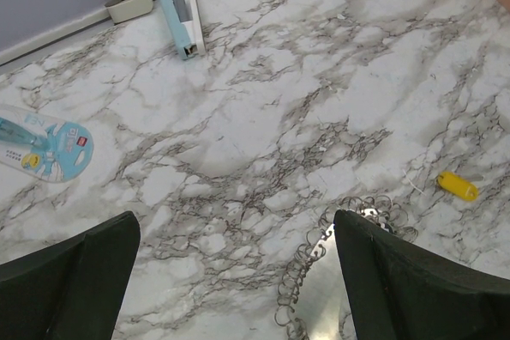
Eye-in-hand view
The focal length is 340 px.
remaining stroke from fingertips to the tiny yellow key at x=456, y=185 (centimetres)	16.0
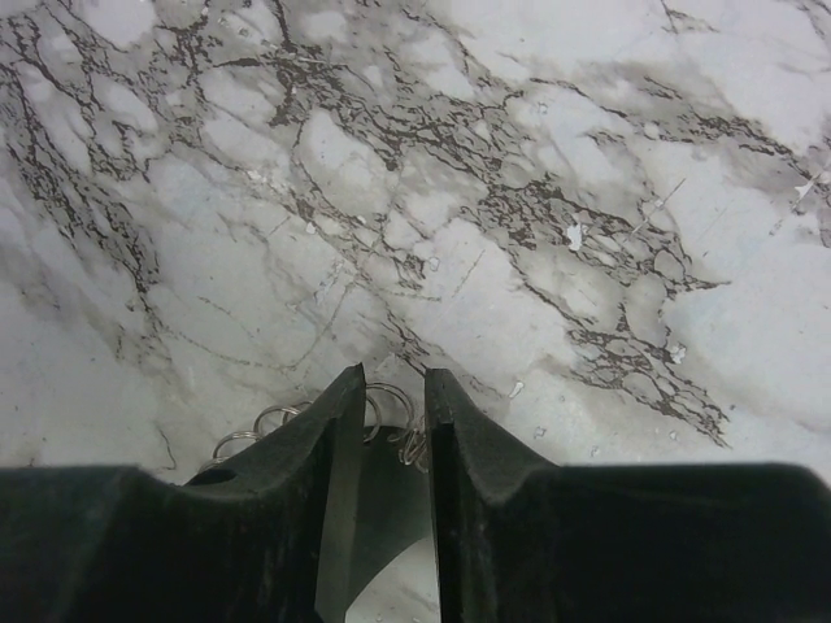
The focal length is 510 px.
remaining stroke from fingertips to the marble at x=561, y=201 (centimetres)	6.2
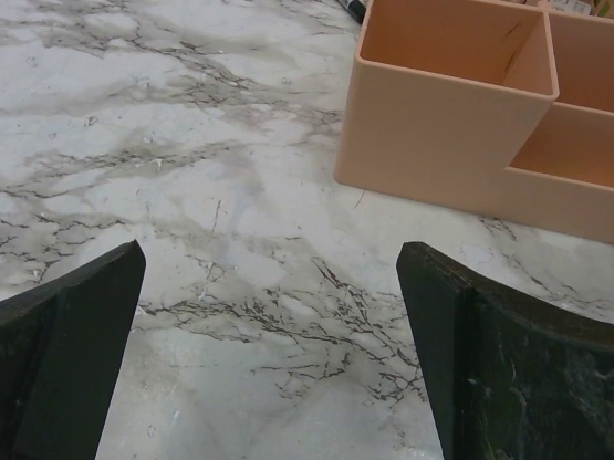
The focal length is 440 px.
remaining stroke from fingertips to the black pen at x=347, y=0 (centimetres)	25.7
